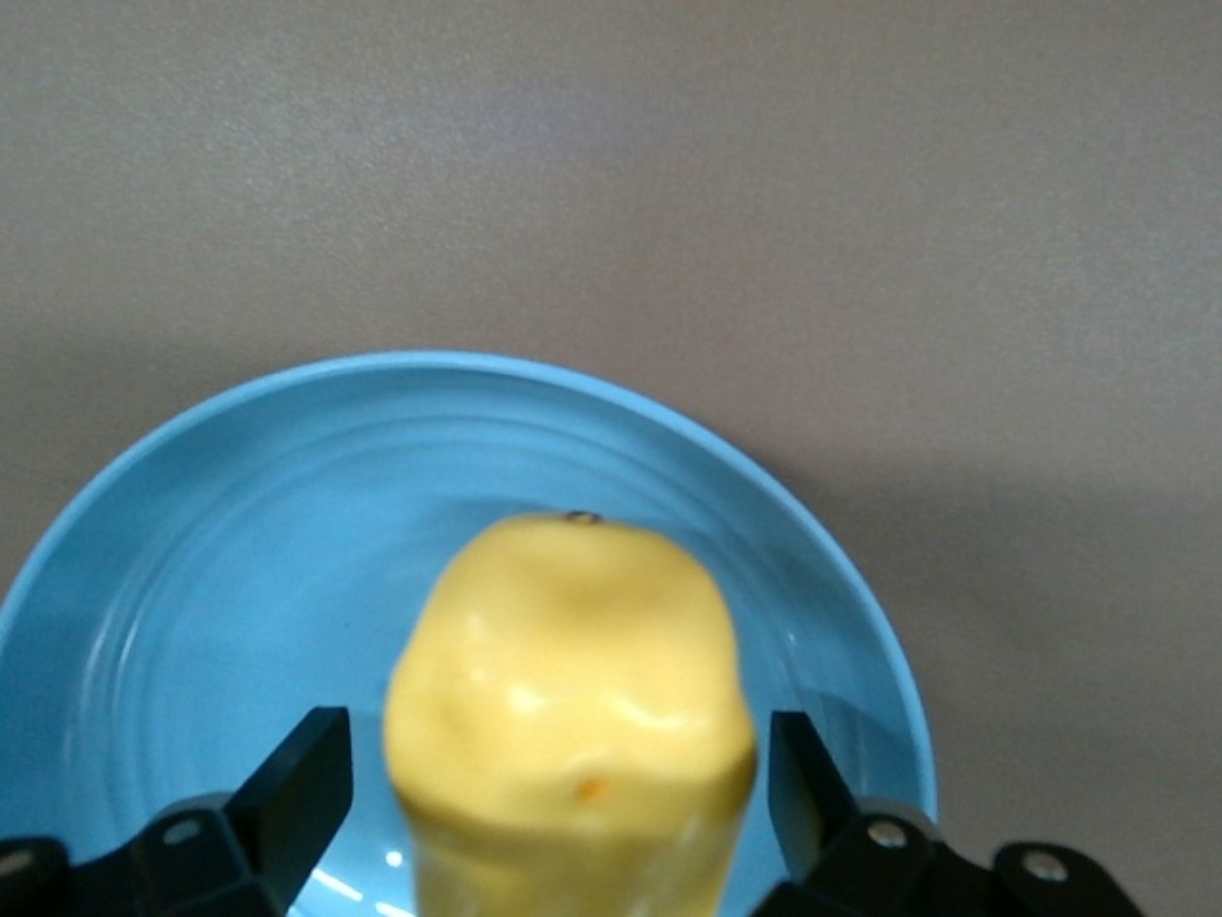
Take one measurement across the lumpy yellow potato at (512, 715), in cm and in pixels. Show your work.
Actual span ~ 6.9 cm
Endpoints: (384, 715), (751, 715)
Span in the image = 751 - 384 = 367 px
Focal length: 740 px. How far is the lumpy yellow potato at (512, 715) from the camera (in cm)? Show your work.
Distance from the camera = focal length * actual span / span in the image = 740 * 6.9 / 367 = 13.9 cm
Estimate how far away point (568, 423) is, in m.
0.149
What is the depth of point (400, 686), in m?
0.140
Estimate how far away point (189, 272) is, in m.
0.157
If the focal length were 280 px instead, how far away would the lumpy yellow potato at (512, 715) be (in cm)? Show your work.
Distance from the camera = focal length * actual span / span in the image = 280 * 6.9 / 367 = 5.3 cm
